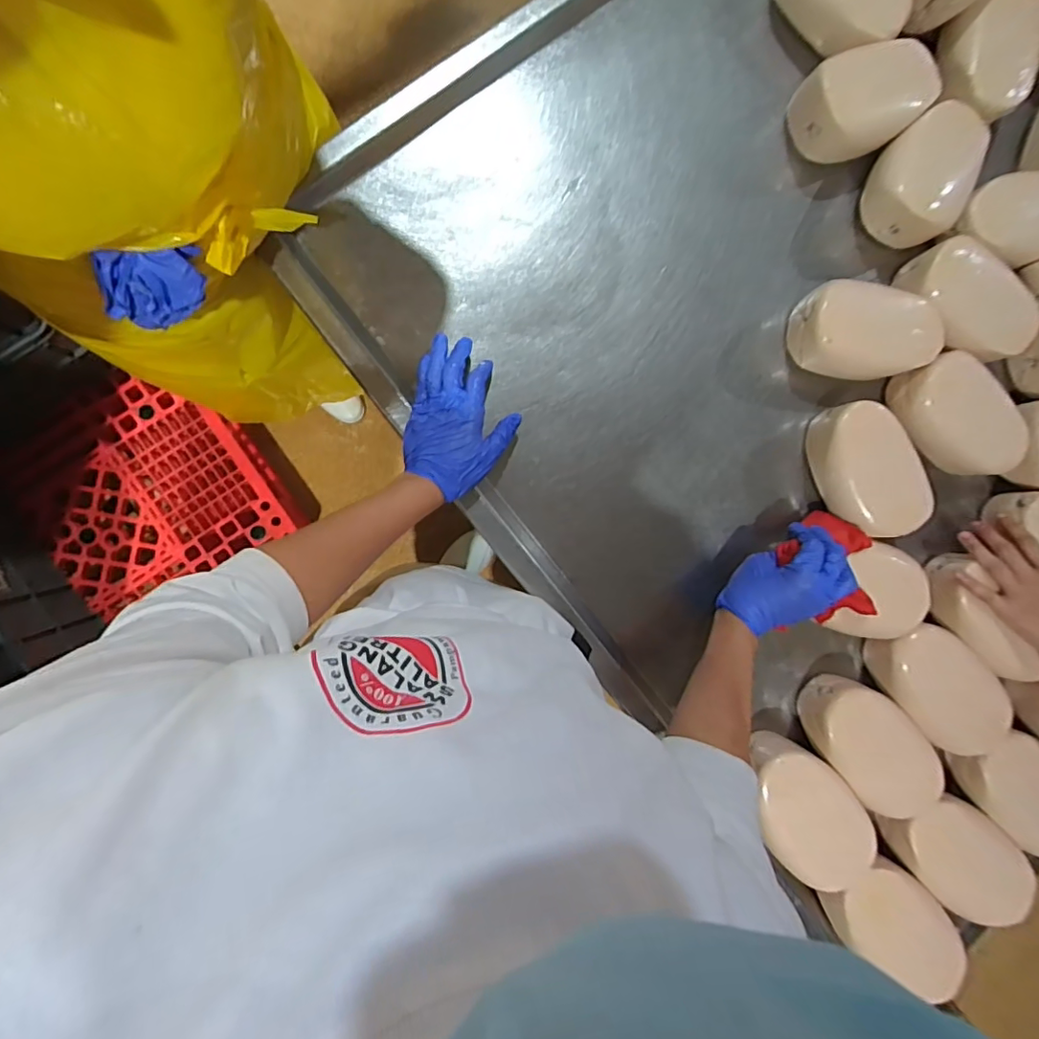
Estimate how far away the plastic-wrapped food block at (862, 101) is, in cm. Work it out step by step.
Edges: (786, 131), (937, 66)
Real size ≈ 18.6 cm
Size in the image = √((937 - 786)² + (131 - 66)²) = 164 px
Focal length ≈ 530 px
Depth = focal length × real size / size in the image = 530 × 18.6 / 164 = 60.1 cm
